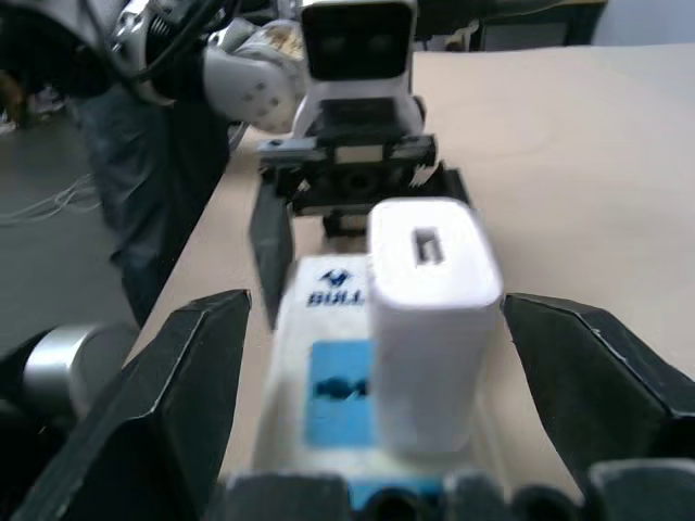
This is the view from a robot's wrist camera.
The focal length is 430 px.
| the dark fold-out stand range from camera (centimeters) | not visible |
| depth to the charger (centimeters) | 7.9 |
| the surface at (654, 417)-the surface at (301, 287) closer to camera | surface at (654, 417) |
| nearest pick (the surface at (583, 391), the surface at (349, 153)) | surface at (583, 391) |
